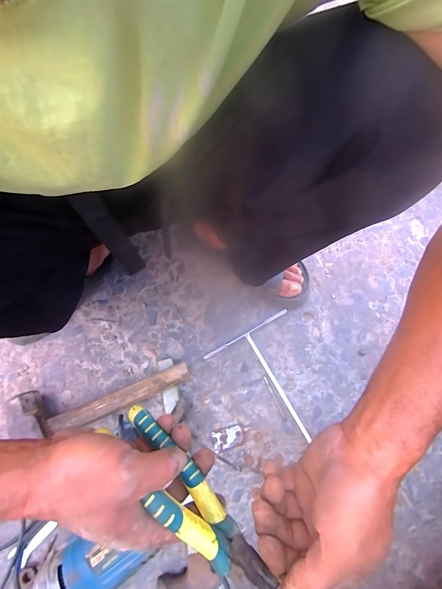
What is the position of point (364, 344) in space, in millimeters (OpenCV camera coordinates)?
(269, 94, 537)

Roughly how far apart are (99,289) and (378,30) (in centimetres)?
55.8

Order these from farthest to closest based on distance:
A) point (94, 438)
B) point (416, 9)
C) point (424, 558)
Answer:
1. point (424, 558)
2. point (94, 438)
3. point (416, 9)

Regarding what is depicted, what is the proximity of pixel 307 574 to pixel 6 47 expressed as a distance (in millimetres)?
365

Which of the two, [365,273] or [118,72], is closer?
[118,72]

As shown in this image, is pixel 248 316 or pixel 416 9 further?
pixel 248 316

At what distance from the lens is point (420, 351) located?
8.50 inches

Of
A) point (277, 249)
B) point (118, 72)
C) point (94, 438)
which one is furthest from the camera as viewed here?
point (277, 249)

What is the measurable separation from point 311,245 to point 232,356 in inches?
11.34

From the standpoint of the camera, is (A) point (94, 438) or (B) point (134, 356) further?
(B) point (134, 356)

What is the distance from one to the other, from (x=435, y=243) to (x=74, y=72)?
27.9 cm

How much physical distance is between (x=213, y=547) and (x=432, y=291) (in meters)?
0.25

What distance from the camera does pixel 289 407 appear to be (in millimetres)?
497

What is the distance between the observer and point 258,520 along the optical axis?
235mm

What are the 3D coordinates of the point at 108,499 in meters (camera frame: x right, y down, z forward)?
(-0.073, 0.132, 0.185)

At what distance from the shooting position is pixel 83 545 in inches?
15.20

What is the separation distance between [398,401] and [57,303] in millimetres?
446

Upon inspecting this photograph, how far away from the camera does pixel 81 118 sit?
17.6 centimetres

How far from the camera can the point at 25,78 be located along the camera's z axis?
0.15 m

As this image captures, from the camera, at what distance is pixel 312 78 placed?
183mm

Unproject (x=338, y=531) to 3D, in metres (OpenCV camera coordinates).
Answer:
(0.081, 0.163, 0.196)

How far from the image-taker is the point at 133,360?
53.3 cm
